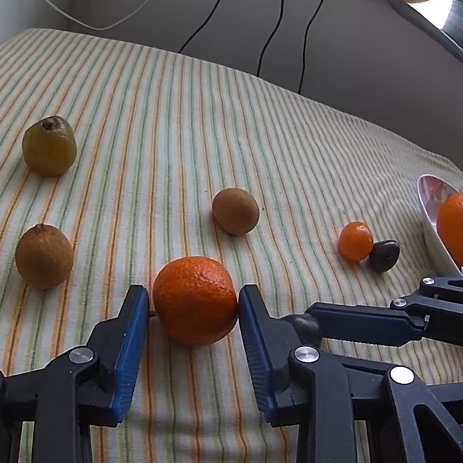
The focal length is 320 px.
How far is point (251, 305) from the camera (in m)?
0.105
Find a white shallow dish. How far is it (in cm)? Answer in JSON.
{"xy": [429, 198], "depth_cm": 26.6}
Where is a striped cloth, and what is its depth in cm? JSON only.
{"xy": [148, 125], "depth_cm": 22.8}
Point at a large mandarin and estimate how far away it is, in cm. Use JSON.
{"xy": [195, 301], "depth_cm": 11.3}
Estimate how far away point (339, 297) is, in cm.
17.1
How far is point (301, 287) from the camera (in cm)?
16.9
